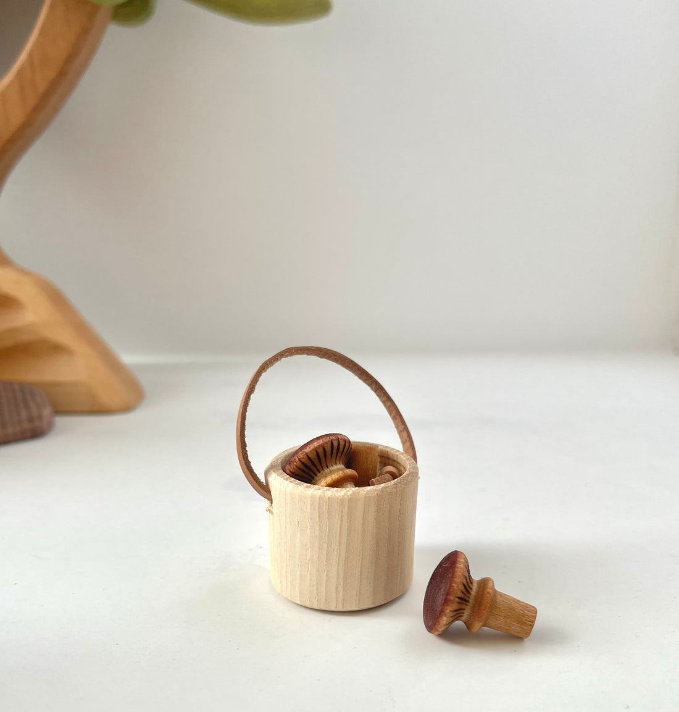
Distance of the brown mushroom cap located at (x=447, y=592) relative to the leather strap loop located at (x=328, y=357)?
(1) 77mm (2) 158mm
(1)
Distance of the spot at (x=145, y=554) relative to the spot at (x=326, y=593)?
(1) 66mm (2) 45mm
(1)
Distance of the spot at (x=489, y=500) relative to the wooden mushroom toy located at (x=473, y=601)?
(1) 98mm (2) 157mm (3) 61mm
(1)
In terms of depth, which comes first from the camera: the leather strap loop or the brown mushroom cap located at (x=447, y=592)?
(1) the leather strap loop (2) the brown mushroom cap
(2)
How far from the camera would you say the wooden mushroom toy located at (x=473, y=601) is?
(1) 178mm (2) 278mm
(2)
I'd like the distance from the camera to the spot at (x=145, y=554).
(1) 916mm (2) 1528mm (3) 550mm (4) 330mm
(4)
